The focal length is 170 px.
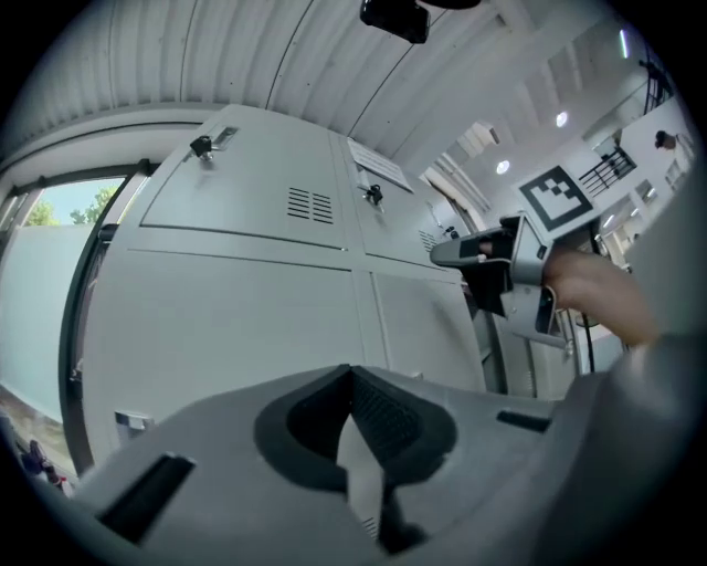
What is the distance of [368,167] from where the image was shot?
0.375 metres

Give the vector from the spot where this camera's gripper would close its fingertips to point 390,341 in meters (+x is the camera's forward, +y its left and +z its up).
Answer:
(0.095, -0.041, -0.021)

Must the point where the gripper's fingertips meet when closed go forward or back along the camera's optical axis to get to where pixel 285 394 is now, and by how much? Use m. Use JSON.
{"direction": "back", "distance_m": 0.051}

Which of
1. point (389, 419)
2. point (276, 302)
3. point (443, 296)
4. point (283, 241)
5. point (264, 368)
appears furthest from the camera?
point (443, 296)

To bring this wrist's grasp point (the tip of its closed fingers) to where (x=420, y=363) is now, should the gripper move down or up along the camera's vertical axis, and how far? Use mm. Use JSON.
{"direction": "down", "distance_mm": 62}

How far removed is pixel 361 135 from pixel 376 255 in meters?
1.543

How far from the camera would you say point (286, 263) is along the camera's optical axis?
0.573ft

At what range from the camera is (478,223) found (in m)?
4.330

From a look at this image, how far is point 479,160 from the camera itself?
123.33 inches

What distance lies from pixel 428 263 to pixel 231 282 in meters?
0.337

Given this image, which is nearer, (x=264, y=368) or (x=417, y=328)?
(x=264, y=368)

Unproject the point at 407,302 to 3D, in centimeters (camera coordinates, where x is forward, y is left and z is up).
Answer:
(25.0, -8.5, -3.0)

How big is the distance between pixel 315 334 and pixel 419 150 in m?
1.620

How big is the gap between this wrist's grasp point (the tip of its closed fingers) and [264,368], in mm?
88

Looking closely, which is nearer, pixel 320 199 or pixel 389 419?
pixel 389 419

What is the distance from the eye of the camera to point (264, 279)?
0.156 meters

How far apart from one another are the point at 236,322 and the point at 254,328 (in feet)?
0.055

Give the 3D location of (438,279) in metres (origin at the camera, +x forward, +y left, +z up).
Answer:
(0.329, -0.181, 0.009)

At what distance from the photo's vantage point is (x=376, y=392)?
74 mm

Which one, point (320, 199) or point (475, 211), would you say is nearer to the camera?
point (320, 199)

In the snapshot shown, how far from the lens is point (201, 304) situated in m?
0.117

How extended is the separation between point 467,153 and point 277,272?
533.9 centimetres

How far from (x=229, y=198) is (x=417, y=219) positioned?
1.283ft

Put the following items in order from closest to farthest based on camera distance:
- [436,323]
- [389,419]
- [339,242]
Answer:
[389,419] → [339,242] → [436,323]

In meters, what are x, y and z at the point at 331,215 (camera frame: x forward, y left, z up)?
(0.240, 0.030, 0.103)

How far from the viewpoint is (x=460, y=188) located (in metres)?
3.811

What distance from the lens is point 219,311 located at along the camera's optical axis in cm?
12.4
